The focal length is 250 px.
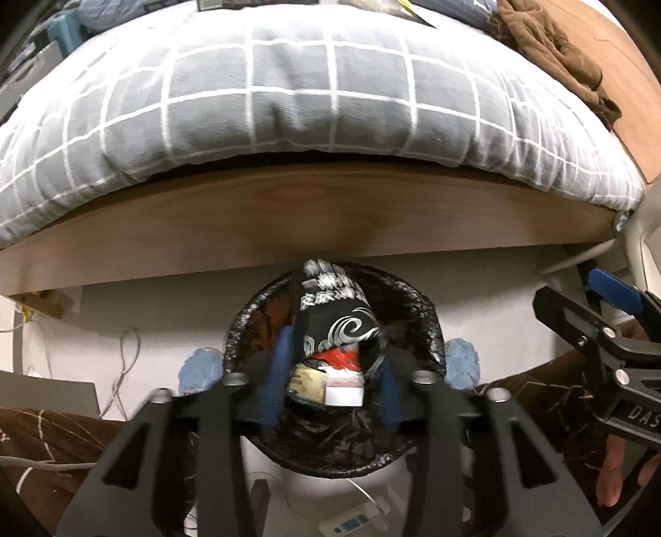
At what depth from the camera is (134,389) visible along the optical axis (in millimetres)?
437

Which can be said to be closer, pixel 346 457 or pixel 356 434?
pixel 346 457

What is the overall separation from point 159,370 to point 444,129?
25.91 inches

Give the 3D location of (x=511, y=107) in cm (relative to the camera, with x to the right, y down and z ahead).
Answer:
(14.7, -13.1, 13.1)

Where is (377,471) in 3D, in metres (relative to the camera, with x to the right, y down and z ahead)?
(0.113, 0.461, 0.443)

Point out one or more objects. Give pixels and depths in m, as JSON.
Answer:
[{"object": "black-lined trash bin", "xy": [429, 330], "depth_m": 0.312}]

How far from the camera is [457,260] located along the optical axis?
2.123ft

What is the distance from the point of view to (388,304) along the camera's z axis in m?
0.351

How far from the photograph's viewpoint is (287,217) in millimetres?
232

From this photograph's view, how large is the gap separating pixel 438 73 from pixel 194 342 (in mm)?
607

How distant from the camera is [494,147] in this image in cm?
14.4

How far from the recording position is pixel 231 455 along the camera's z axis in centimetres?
4.6

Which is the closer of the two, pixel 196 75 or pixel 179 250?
pixel 196 75

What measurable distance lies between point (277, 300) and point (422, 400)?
0.278 m

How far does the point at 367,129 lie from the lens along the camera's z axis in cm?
13.0

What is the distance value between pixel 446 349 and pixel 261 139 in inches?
22.96

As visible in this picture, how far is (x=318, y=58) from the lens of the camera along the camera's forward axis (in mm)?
104

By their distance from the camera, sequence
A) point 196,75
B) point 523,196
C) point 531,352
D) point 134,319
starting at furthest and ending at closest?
point 531,352, point 134,319, point 523,196, point 196,75
